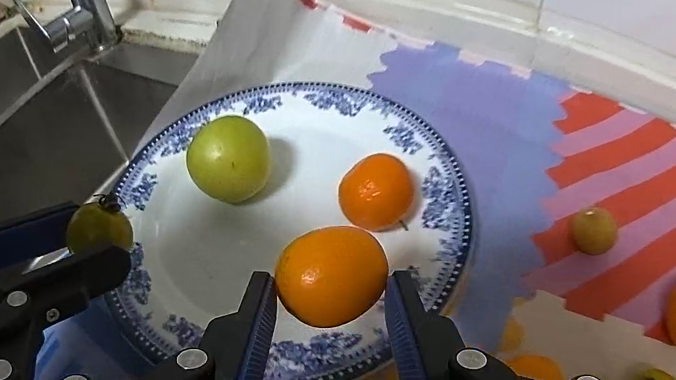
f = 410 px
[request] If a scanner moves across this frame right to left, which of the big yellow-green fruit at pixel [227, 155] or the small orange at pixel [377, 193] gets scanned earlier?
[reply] the small orange
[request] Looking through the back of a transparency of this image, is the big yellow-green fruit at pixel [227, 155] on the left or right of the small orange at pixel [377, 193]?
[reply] right
